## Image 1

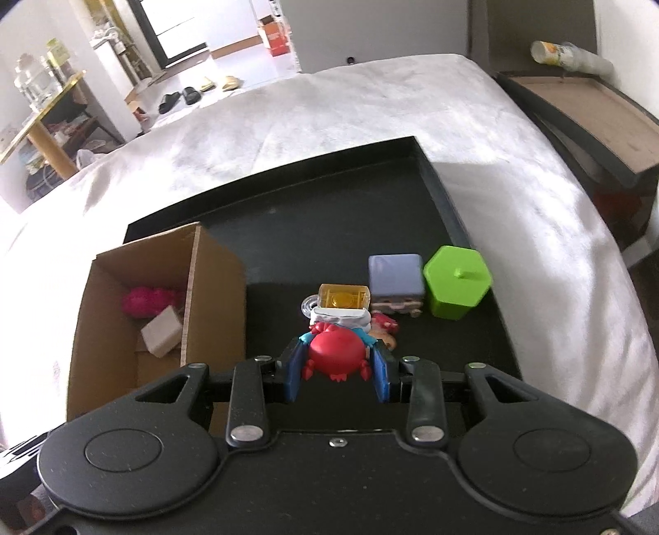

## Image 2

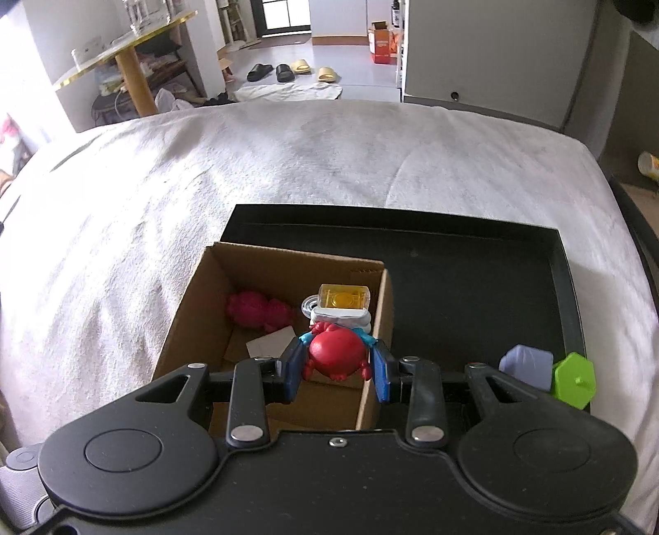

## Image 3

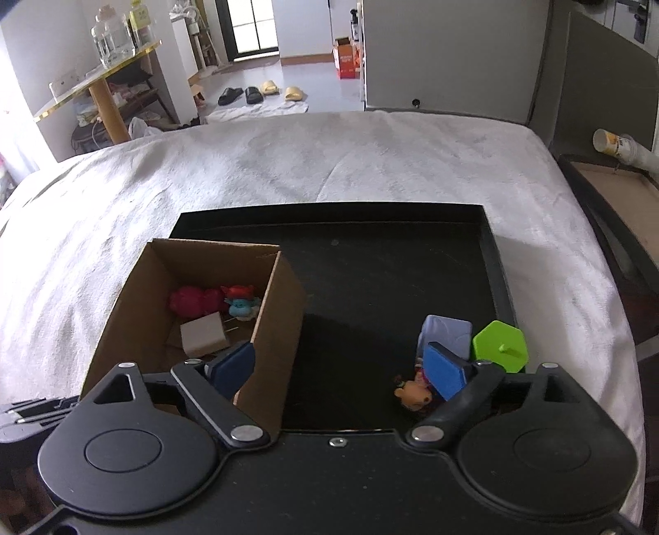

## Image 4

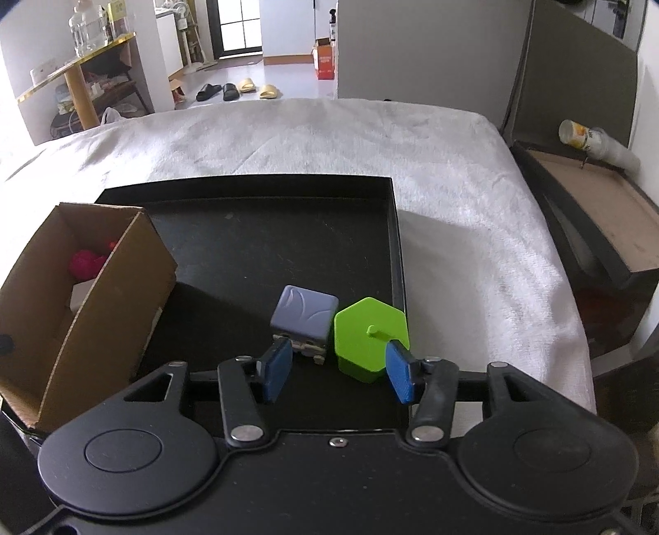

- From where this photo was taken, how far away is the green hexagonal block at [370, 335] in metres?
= 0.218
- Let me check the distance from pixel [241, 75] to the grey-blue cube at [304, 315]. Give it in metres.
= 2.741
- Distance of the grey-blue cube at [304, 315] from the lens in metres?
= 0.232
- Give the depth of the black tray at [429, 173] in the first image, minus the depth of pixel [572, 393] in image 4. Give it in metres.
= 0.124
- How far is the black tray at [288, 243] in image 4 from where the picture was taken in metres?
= 0.332
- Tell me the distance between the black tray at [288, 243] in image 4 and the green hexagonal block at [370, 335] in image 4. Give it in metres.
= 0.158
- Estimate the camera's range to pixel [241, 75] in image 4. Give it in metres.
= 2.187
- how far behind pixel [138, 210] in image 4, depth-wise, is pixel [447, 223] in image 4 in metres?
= 0.130
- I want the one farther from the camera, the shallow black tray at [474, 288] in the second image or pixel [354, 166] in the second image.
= pixel [354, 166] in the second image
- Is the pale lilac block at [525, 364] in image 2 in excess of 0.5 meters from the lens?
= No.
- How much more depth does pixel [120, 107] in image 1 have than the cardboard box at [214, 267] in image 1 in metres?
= 1.135
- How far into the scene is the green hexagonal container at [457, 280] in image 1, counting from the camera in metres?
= 0.243
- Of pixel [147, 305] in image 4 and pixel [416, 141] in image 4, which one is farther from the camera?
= pixel [416, 141] in image 4
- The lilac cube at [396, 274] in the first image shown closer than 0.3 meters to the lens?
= Yes.
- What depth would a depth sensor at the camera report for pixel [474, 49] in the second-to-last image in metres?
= 1.132
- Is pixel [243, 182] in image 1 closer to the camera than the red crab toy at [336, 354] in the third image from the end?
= No.
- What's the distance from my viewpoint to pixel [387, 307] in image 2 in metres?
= 0.218
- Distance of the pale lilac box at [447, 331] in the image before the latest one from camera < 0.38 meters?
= Yes.
